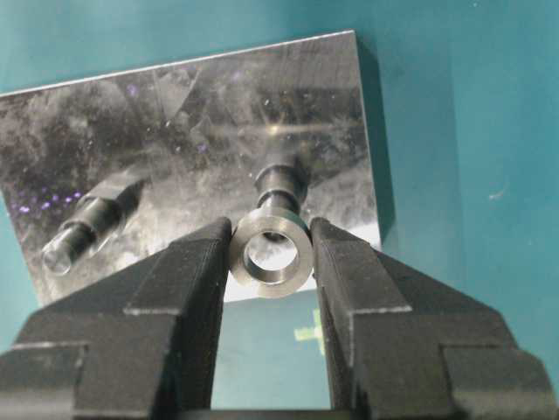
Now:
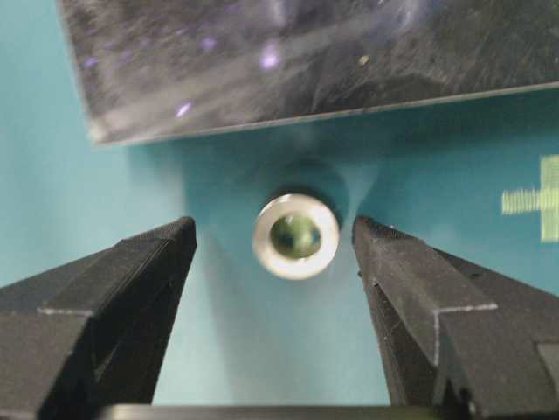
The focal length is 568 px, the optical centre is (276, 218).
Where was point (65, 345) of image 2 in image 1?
on the gripper
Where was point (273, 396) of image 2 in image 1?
out of view
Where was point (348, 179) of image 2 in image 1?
hidden
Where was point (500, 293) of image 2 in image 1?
on the gripper
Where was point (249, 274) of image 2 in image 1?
hidden
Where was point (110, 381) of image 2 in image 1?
on the gripper
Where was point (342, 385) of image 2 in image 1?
out of view
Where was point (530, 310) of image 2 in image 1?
on the gripper
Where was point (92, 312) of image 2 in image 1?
on the gripper
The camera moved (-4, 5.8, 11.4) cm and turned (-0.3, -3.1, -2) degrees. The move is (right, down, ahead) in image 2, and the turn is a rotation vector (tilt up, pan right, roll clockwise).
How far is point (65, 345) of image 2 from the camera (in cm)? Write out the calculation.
In image 1: it moves with the camera, so can't triangulate
Depth ≈ 8.2 cm
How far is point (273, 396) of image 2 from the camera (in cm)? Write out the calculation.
In image 1: out of view, so can't triangulate
Depth ≈ 19.1 cm
